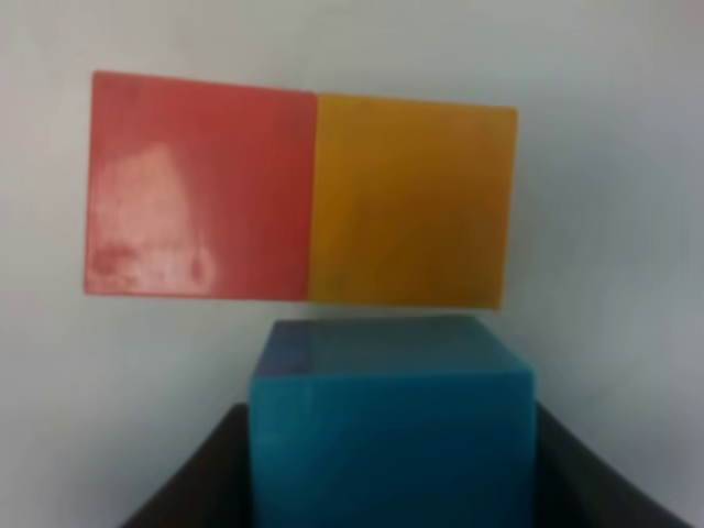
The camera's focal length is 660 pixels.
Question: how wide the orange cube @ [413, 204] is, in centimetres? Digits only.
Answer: 3.9

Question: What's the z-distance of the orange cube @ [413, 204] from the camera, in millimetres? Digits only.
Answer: 127

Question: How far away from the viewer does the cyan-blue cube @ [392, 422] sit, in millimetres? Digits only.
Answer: 103

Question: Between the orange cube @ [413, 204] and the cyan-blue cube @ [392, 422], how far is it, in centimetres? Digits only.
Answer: 4.4

